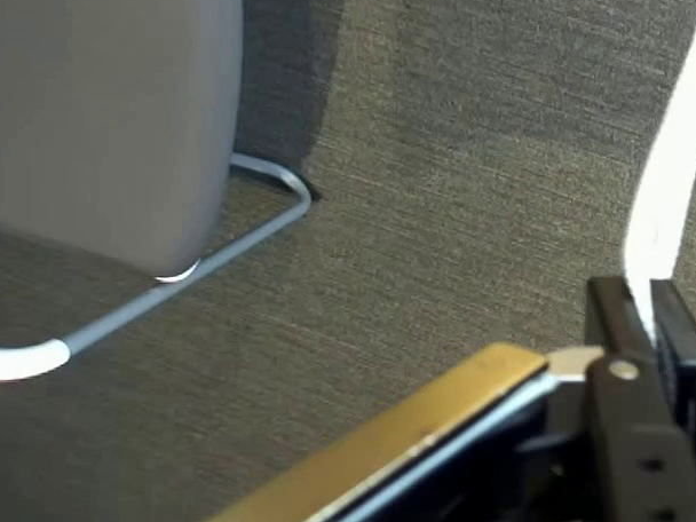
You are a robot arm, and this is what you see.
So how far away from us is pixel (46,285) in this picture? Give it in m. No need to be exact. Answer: 1.8 meters
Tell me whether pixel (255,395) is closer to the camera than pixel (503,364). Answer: nope
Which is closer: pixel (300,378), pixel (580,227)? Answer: pixel (580,227)
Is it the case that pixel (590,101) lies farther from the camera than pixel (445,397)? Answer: yep
